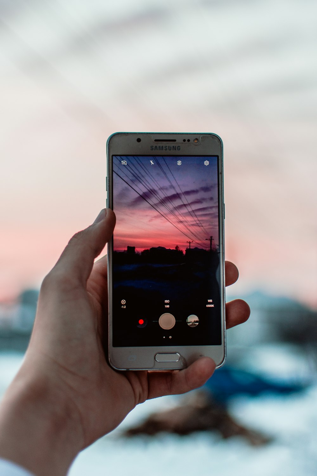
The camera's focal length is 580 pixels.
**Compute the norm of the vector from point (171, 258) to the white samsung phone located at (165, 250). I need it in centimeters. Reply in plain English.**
Between point (171, 258) and the white samsung phone located at (165, 250), the distance is 0.6 cm.

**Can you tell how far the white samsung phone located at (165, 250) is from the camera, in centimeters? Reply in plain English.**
The depth of the white samsung phone located at (165, 250) is 36.1 cm.

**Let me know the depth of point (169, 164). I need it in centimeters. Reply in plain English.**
In this image, the depth of point (169, 164) is roughly 36.7 cm.

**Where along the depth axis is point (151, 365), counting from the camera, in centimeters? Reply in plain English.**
The depth of point (151, 365) is 34.7 cm.

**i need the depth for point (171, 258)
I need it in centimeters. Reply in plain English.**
The estimated depth of point (171, 258) from the camera is 36.0 cm.

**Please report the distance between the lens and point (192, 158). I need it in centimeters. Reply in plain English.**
Looking through the camera, point (192, 158) is about 36.8 cm away.

